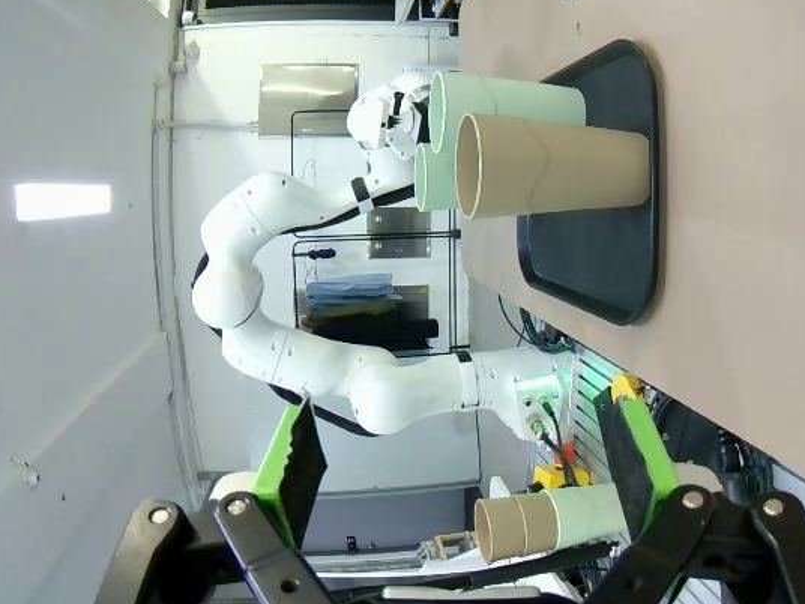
Tell me how long the cup at (521, 166) is, end to end.
Options: 0.352 metres | 0.736 metres | 0.168 metres | 0.080 metres
0.168 metres
the cup at (521, 166) broader than 0.18 metres
Options: No | Yes
No
Please report the distance between the lens and the cup at (521, 166).
Options: 0.226 metres | 0.403 metres
0.403 metres
